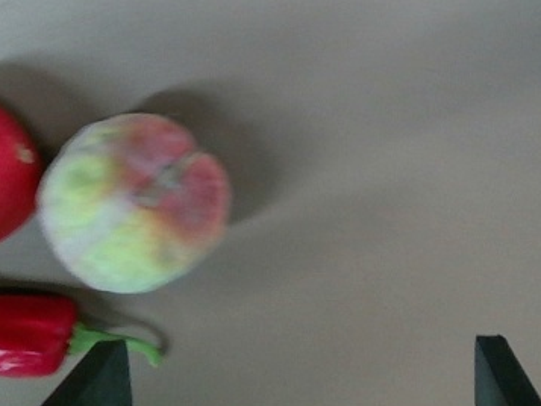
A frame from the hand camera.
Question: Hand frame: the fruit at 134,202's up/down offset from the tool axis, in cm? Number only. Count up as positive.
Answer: +2.9

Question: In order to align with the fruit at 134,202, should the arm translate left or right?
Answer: left

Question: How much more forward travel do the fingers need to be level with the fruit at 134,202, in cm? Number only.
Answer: 5.8

